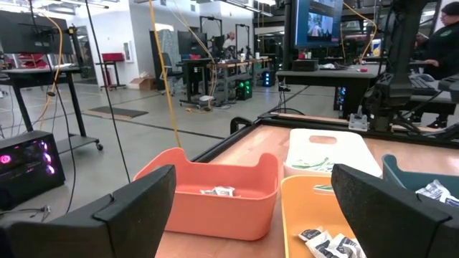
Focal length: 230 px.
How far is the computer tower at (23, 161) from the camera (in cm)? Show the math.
Physical size: about 45.4 cm
Endpoints: (17, 136), (33, 196)
Size in the image = sqrt((33 - 17)^2 + (196 - 136)^2) = 62 px
Distance = focal length * physical size / size in the image = 230 * 45.4 / 62 = 168.4 cm
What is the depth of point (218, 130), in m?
2.775
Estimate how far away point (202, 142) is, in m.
2.481
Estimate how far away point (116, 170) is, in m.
2.006
